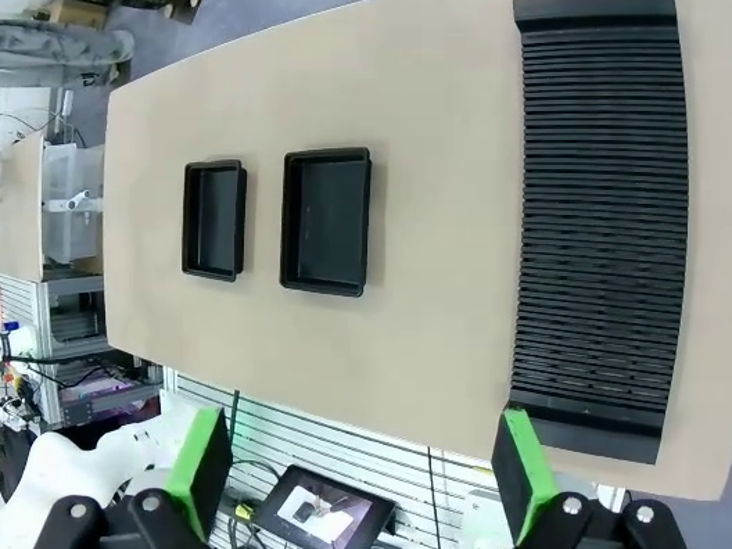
From the lens, the surface at [481, 56] is about 54.3 cm away.
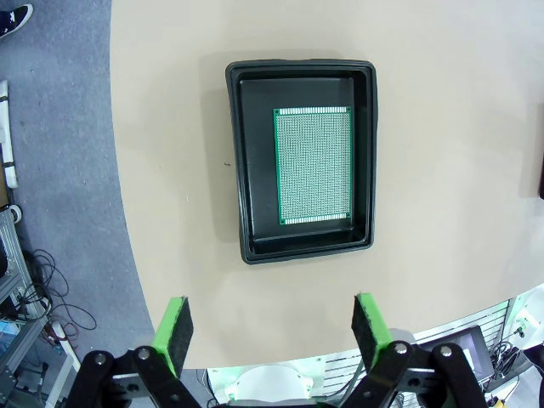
From the lens, the surface at [212, 382] is about 55.3 cm away.
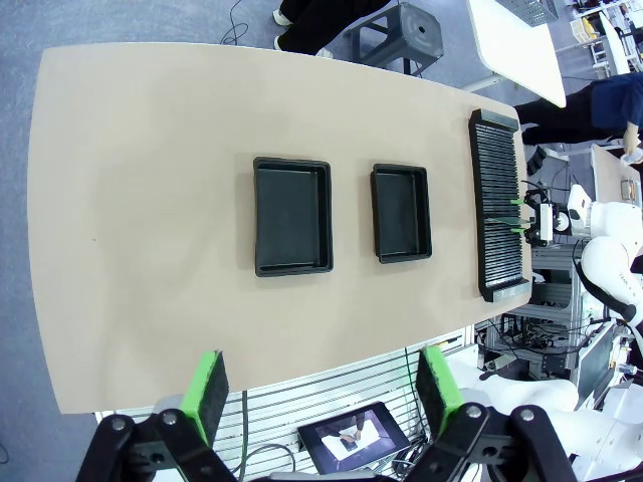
From the lens, the surface at [338, 314] is about 66.4 cm away.
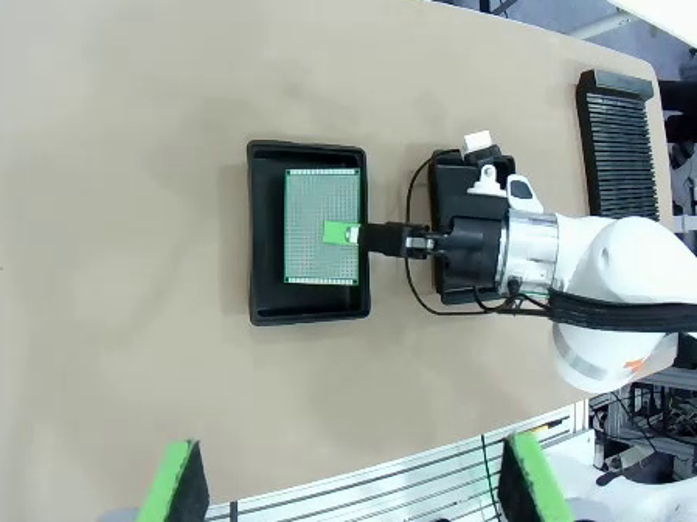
From the lens, the surface at [626, 448] is about 213.7 cm away.
